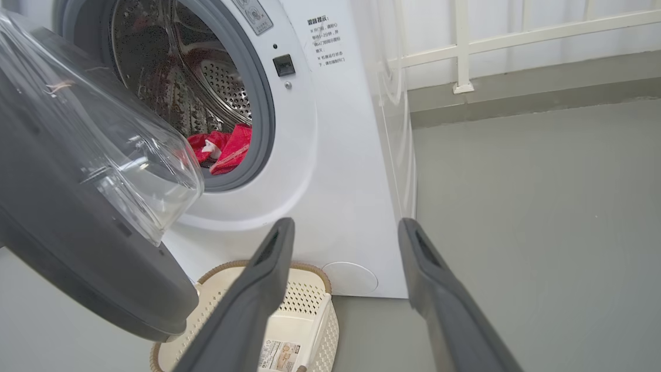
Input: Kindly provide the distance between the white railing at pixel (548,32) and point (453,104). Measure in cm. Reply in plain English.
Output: The real-world distance between the white railing at pixel (548,32) and point (453,104) is approximately 41.4 cm.
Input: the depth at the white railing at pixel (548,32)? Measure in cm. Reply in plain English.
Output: The z-distance from the camera to the white railing at pixel (548,32) is 103.3 cm.
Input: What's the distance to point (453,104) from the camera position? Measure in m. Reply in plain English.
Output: Point (453,104) has a depth from the camera of 1.101 m.
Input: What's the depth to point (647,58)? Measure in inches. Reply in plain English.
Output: Point (647,58) appears at a camera distance of 38.0 in.
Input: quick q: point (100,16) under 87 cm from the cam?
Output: Yes.
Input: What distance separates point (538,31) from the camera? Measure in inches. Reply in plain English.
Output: The z-distance from the camera to point (538,31) is 41.0 in.
